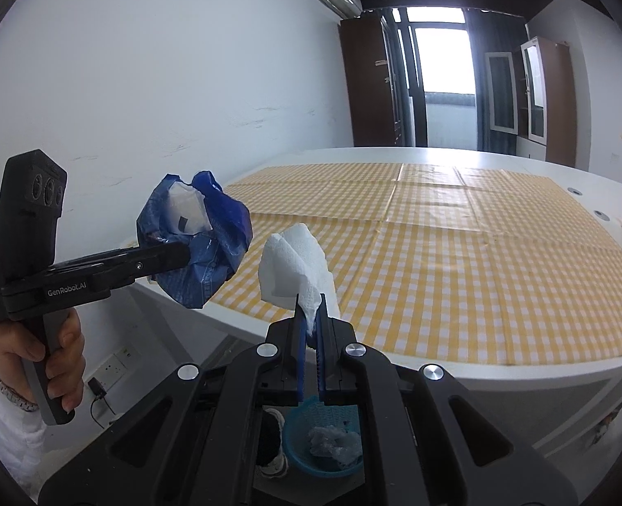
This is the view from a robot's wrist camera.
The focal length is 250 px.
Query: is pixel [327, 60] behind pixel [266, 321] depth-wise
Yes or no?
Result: yes
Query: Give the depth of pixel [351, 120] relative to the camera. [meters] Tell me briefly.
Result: I'd estimate 2.31 m.
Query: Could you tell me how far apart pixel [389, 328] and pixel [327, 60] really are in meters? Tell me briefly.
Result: Looks like 2.24 m.
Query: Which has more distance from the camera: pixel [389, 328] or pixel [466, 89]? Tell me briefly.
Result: Pixel [466, 89] is deeper.
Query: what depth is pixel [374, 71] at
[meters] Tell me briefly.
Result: Depth: 1.91 m.
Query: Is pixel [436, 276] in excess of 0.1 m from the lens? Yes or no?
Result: yes
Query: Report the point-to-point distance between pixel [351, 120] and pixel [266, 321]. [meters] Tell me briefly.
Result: It comes to 2.53 m.
